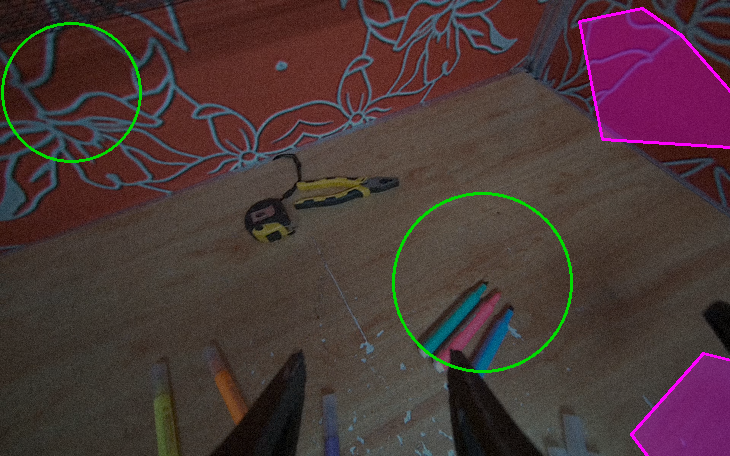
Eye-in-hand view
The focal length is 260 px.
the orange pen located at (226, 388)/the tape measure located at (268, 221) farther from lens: The tape measure.
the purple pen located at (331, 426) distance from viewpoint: 27.4 cm.
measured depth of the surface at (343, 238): 39.6 cm.
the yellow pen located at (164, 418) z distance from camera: 28.0 cm.
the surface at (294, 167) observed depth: 48.1 cm.
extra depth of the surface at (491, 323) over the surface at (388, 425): 4.5 cm.
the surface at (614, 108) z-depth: 52.1 cm.
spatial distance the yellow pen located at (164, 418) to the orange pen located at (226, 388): 6.8 cm.
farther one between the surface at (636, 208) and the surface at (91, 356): The surface at (636, 208).
